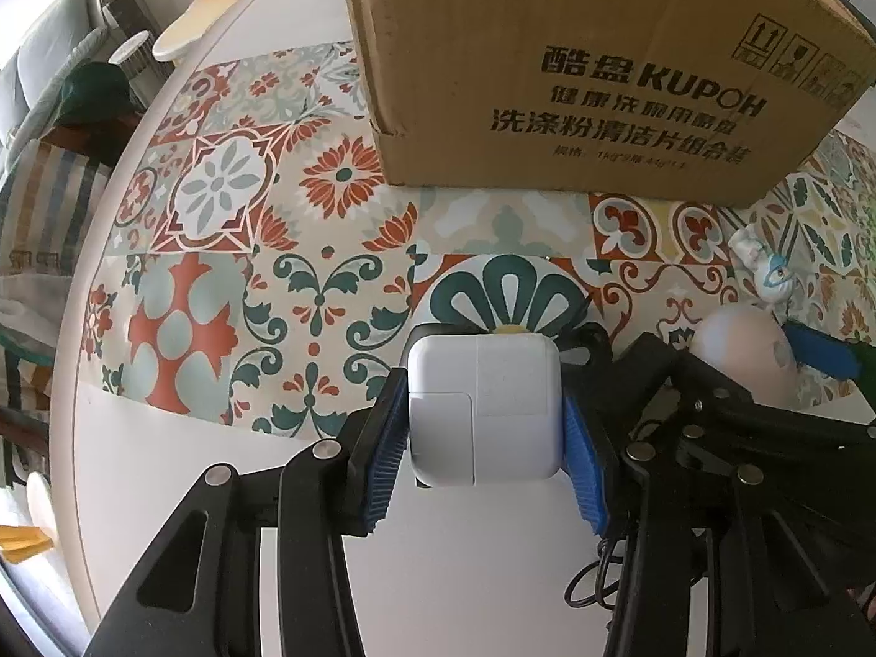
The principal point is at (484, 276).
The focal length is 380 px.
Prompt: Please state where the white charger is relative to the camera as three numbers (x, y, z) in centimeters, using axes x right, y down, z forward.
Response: (0.1, 3.0, 9.6)

